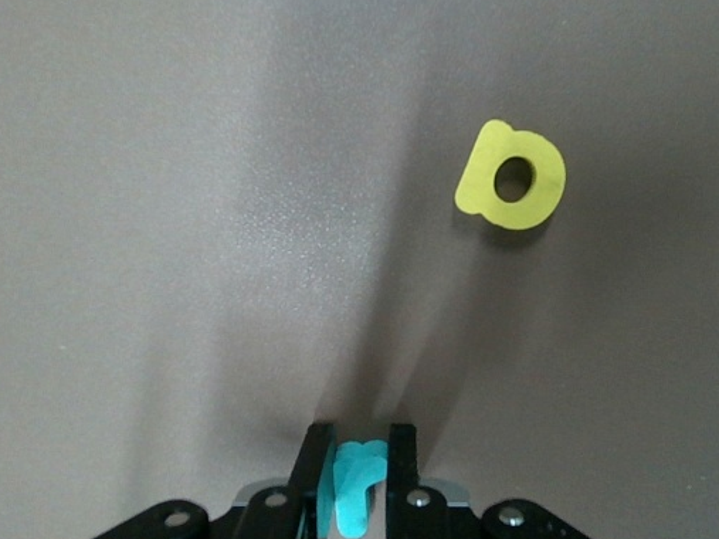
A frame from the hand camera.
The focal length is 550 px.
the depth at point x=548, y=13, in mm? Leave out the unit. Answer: 131
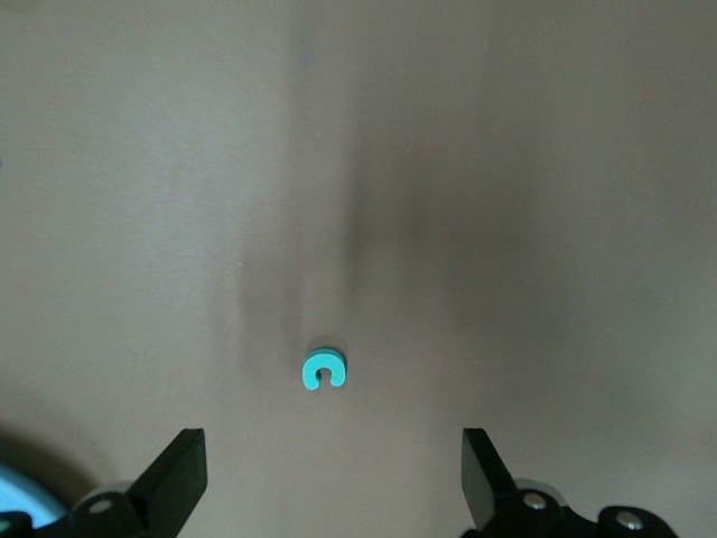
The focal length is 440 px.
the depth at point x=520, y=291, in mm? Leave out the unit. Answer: 250
